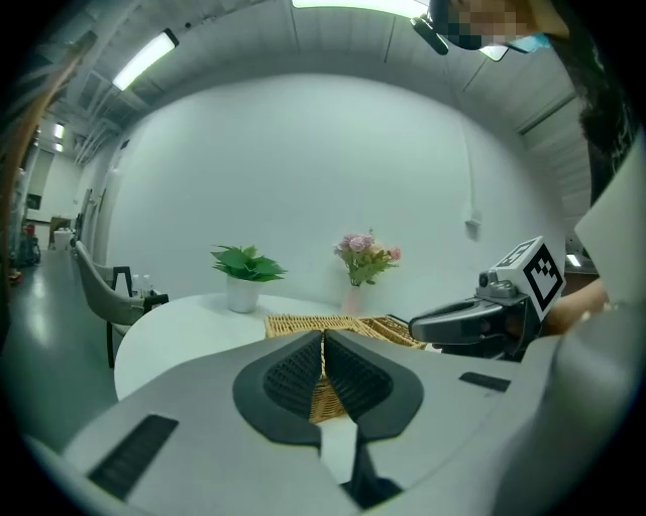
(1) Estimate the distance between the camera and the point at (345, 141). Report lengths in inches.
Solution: Roughly 25.7 in.
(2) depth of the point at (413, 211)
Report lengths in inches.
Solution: Approximately 25.3 in.
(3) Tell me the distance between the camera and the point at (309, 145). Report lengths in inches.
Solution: The camera is 26.1 in from the point at (309, 145).
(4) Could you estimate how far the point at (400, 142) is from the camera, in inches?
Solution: About 25.2 in.
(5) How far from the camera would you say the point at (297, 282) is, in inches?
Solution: Roughly 26.3 in from the viewpoint.
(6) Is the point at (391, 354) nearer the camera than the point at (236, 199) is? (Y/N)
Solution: Y.
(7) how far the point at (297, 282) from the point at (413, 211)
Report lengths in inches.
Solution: Approximately 25.0 in.
